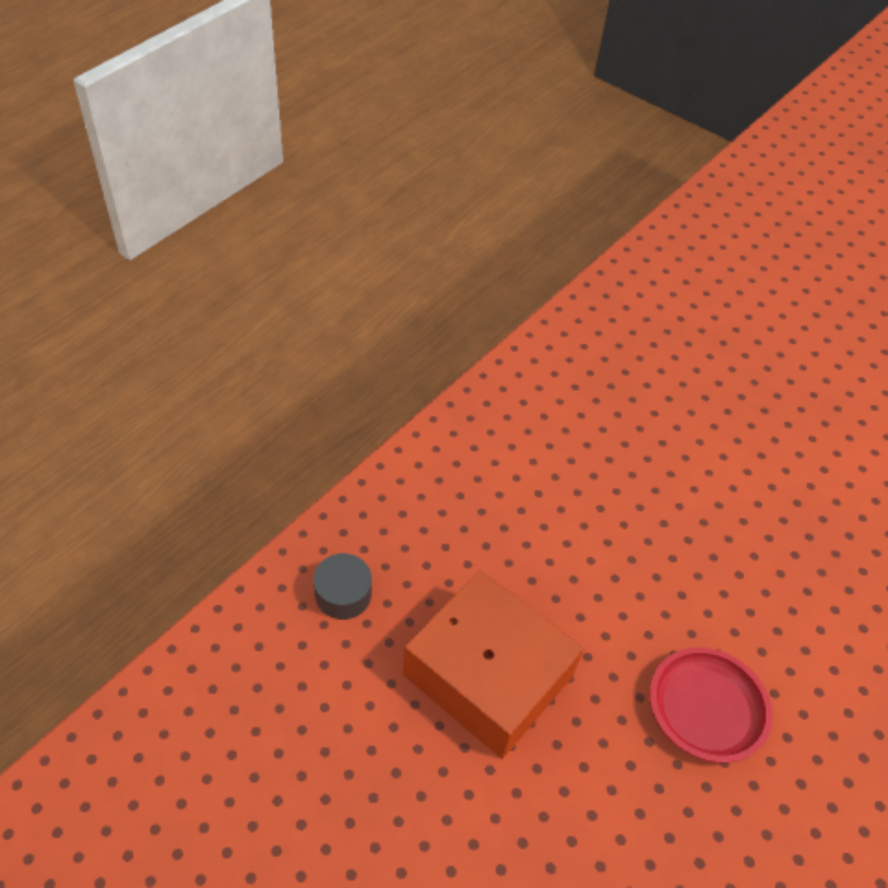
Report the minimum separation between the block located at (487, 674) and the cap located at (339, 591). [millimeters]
Approx. 39 mm
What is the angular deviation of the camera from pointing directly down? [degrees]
Approx. 37°
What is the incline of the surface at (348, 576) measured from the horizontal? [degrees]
Approx. 0°
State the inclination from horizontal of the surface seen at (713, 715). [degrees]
Approx. 0°
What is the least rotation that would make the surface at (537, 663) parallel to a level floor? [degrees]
Approx. 0°
